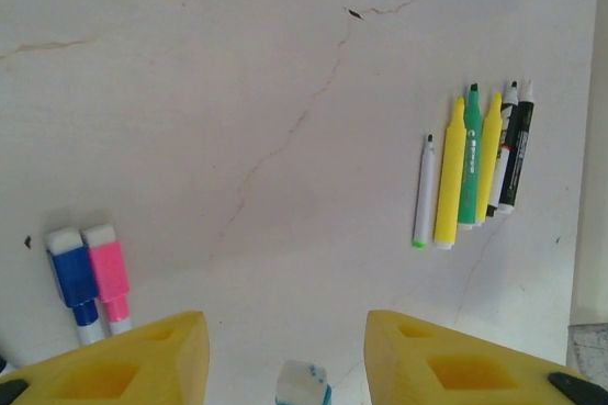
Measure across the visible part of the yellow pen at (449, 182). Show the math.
Physical span ≈ 12.4 cm
Opposite edges: (443, 248), (459, 97)
Span in pixels = √((459 − 443)² + (248 − 97)²) = 152 px
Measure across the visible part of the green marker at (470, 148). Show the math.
Physical span ≈ 12.2 cm
Opposite edges: (466, 229), (475, 84)
Span in pixels = √((475 − 466)² + (229 − 84)²) = 145 px
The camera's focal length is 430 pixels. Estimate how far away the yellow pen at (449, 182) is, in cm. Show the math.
Distance = focal length × physical span / span in pixels = 430 × 12.4 / 152 = 35.1 cm
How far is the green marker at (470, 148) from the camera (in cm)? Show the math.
Distance = focal length × physical span / span in pixels = 430 × 12.2 / 145 = 36.2 cm
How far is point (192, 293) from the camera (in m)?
0.216
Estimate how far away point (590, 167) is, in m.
0.603
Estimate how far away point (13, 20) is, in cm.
15.9
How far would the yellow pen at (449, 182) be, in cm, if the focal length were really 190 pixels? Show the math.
Distance = focal length × physical span / span in pixels = 190 × 12.4 / 152 = 15.5 cm
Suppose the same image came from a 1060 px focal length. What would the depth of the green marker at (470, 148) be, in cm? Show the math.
Distance = focal length × physical span / span in pixels = 1060 × 12.2 / 145 = 89.2 cm
